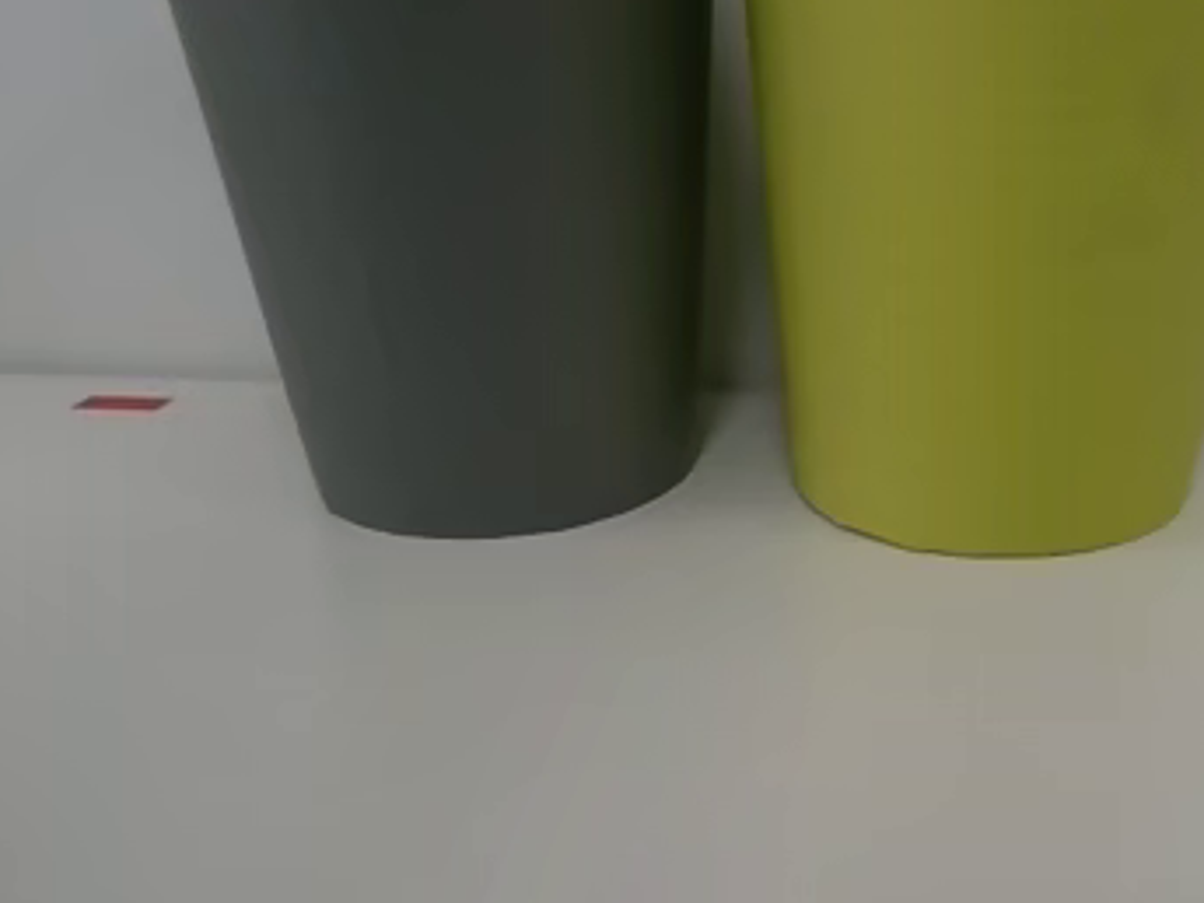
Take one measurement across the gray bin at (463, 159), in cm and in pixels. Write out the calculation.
True size: about 16.4 cm
Edges: (229, 185), (701, 185)
Apparent size = 701 - 229 = 472 px
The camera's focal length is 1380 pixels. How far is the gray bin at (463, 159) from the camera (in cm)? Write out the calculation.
Depth = focal length * true size / apparent size = 1380 * 16.4 / 472 = 47.9 cm
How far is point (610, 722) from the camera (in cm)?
39.7
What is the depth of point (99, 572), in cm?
49.5
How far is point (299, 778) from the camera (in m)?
0.375
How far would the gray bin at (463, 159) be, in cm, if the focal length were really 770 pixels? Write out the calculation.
Depth = focal length * true size / apparent size = 770 * 16.4 / 472 = 26.8 cm
